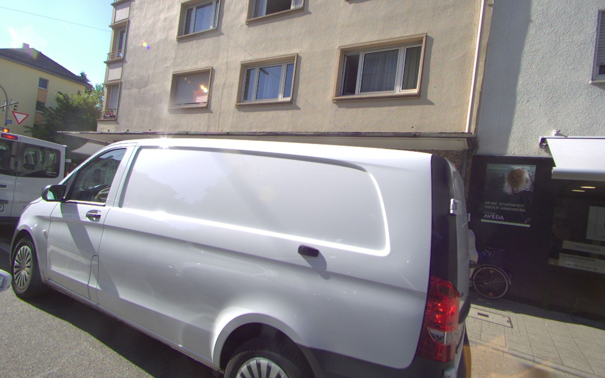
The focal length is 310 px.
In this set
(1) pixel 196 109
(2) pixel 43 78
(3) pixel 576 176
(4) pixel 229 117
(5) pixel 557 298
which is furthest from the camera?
(2) pixel 43 78

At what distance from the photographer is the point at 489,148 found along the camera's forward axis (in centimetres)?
660

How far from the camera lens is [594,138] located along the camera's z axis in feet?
18.3

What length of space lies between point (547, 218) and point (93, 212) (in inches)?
289

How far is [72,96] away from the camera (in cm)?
3559

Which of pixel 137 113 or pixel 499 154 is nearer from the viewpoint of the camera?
pixel 499 154

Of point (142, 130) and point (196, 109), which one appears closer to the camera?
point (196, 109)

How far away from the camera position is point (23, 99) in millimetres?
36629

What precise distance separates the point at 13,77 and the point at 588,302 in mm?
51171

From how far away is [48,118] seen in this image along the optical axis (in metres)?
34.4

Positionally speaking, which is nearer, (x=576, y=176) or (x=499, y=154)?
(x=576, y=176)

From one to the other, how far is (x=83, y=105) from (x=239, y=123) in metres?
36.1

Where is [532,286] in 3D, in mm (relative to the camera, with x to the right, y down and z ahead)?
(4473, 1685, 6084)

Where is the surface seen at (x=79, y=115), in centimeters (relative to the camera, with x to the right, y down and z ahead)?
(-2589, -912, 3595)

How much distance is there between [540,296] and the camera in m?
5.98

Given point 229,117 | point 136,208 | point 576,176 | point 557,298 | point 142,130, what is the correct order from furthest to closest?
point 142,130, point 229,117, point 557,298, point 576,176, point 136,208

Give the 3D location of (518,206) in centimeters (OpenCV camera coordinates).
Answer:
(431, 17, 626)

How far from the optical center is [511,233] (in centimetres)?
616

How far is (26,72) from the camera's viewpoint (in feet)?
120

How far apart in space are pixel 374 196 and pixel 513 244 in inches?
240

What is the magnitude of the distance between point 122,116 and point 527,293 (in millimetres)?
15989

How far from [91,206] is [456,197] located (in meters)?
3.03

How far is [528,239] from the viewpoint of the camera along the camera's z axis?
6134 millimetres
